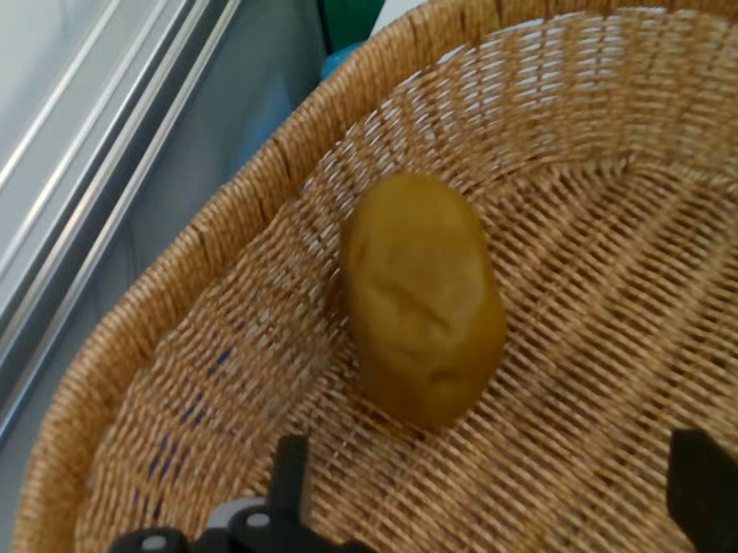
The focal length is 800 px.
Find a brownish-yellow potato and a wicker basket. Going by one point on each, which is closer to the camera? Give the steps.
Brownish-yellow potato: pixel (428, 325), depth ~ 25.9 cm
Wicker basket: pixel (596, 132), depth ~ 34.0 cm
Depths: 25.9 < 34.0
Closer: brownish-yellow potato
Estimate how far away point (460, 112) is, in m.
0.333
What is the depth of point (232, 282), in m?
0.290
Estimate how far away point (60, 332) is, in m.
0.446
